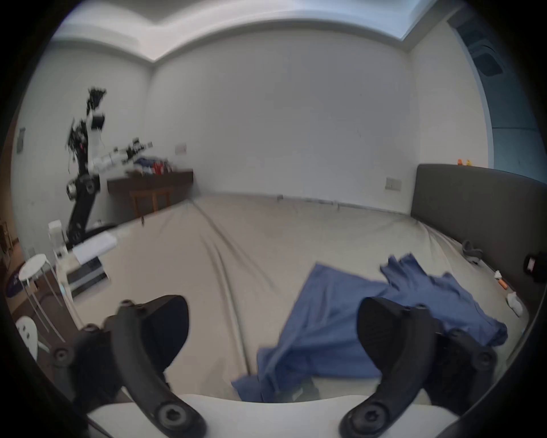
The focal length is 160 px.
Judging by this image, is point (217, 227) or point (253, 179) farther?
point (253, 179)

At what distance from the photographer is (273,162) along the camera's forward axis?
1.38 metres

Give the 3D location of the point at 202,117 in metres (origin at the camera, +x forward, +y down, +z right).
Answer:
(1.355, -1.059, -0.735)

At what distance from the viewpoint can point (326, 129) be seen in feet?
3.96

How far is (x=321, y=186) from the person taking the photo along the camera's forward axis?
4.476 feet

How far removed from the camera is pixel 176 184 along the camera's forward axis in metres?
1.35

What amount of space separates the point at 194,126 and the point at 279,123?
904 millimetres

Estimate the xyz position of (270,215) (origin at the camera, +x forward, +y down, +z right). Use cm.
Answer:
(92.7, -2.3, -1.8)

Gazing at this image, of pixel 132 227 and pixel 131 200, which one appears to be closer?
pixel 132 227

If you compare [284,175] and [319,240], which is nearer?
[319,240]

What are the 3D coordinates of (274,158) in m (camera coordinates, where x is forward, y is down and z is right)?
(1.373, -0.538, 0.004)

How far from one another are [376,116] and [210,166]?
1.66 m

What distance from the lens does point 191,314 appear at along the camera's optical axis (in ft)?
0.91

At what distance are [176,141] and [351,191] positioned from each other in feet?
6.23

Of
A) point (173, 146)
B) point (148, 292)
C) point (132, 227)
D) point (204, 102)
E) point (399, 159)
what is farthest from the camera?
point (173, 146)

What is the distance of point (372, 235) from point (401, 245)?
0.16 meters

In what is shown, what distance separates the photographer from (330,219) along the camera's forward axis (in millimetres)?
923

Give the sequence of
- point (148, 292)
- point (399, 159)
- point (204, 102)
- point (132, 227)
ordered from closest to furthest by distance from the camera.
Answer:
point (148, 292) → point (132, 227) → point (399, 159) → point (204, 102)

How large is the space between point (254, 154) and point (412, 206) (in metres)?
1.59

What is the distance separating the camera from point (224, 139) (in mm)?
1397

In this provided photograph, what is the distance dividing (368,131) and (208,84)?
5.408 feet

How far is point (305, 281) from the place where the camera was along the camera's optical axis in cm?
40.4

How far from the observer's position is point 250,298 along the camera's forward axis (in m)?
0.34
